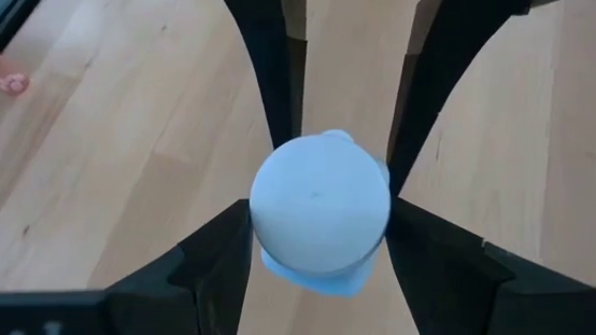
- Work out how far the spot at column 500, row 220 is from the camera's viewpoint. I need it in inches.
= 9.3
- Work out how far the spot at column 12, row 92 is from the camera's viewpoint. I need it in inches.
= 11.5
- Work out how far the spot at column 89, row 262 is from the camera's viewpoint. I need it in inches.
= 9.5
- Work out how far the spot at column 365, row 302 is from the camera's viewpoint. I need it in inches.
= 8.8
